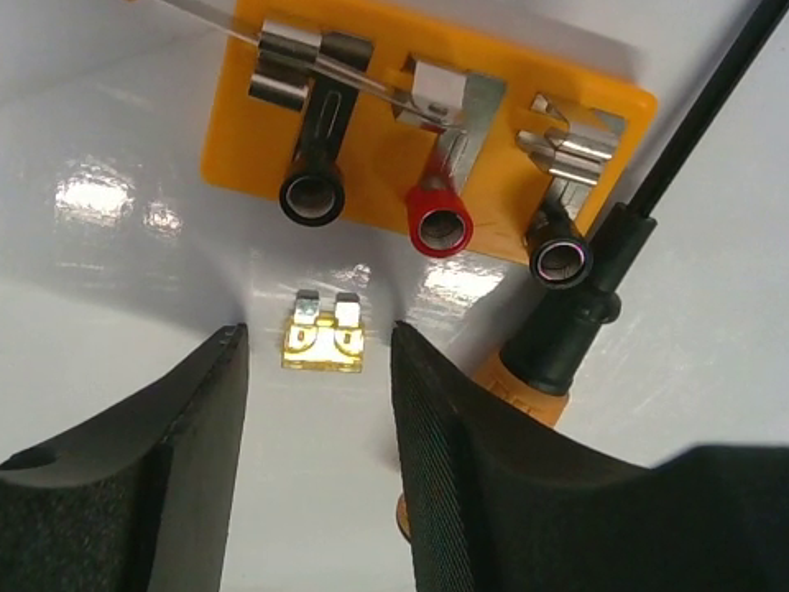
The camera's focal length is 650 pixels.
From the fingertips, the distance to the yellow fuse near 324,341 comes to 0.8 centimeters.
